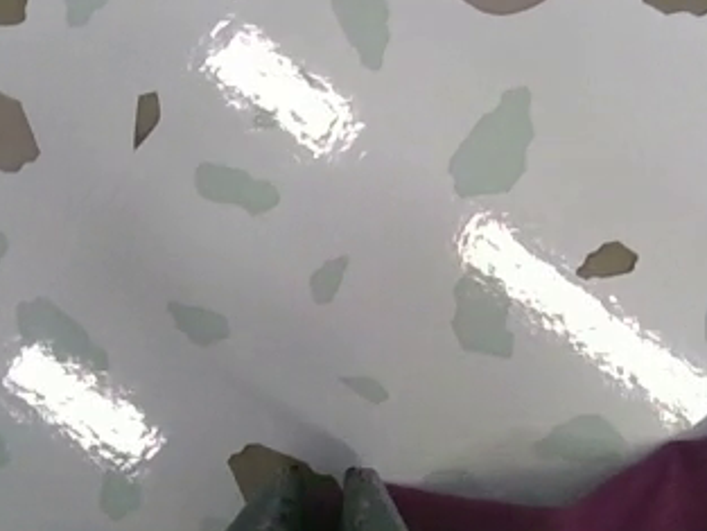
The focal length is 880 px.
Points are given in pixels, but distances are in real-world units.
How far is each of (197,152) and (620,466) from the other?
89 millimetres

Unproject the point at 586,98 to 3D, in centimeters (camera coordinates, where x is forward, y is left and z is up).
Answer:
(14.7, -3.8, 2.7)

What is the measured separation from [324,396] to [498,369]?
0.098ft

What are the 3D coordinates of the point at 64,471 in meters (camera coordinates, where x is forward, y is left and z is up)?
(0.148, 0.049, -0.035)

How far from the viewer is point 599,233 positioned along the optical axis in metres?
0.148

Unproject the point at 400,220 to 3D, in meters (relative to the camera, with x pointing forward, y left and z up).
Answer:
(0.147, -0.008, 0.007)

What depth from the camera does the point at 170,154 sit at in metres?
0.146

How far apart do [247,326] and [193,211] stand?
0.021 metres

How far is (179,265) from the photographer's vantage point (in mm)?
147

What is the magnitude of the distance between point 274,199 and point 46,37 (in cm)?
4.5

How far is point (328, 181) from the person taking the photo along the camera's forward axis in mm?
147

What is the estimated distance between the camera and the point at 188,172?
0.480 feet

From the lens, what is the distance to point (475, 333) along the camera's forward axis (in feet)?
0.486

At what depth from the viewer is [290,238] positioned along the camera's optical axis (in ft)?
0.482

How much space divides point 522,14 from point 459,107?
0.059 ft

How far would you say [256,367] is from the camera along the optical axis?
0.485 feet

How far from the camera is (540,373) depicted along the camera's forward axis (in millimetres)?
149

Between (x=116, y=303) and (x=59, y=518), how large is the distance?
0.126 ft
